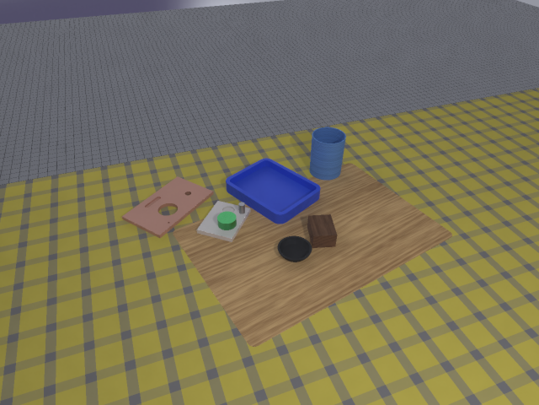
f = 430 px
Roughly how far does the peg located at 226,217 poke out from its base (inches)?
0.7 inches.
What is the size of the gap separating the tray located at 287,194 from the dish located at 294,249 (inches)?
2.1 inches.
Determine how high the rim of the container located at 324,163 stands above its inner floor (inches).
3.8 inches.
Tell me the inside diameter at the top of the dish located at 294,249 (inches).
2.3 inches.
